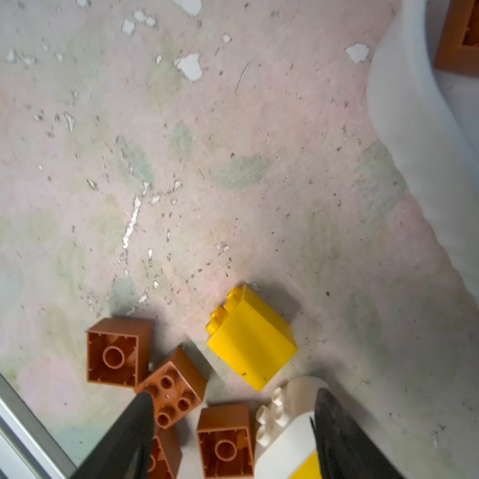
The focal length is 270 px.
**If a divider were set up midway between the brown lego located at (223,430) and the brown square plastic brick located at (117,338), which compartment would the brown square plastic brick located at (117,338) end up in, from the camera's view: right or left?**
Left.

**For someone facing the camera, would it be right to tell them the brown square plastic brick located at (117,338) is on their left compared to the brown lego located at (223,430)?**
No.

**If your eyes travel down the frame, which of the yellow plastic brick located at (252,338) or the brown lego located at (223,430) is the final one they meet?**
The brown lego.

